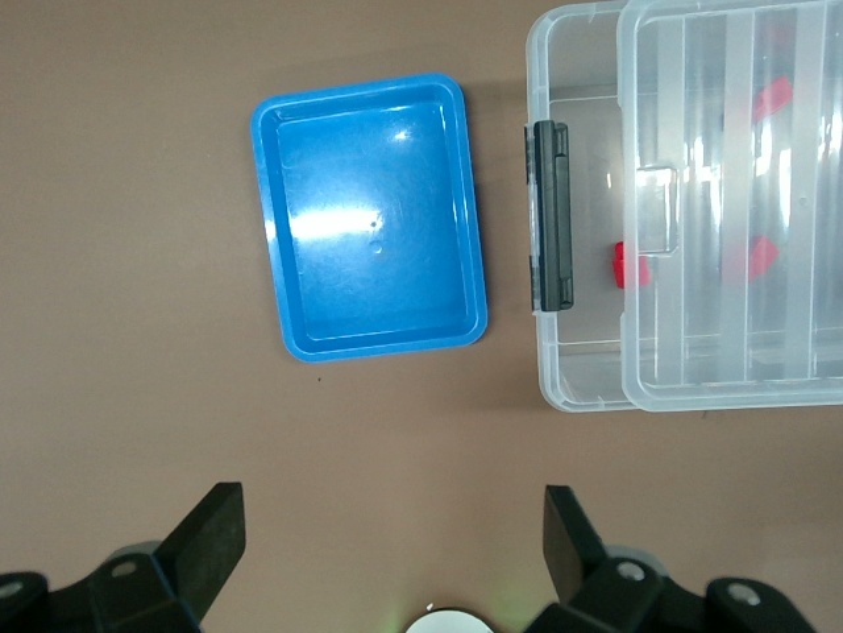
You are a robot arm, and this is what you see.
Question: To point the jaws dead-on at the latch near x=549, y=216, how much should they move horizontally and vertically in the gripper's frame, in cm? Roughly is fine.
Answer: right: 13 centimeters, then up: 13 centimeters

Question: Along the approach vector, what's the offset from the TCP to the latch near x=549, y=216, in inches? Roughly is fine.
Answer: 13 inches

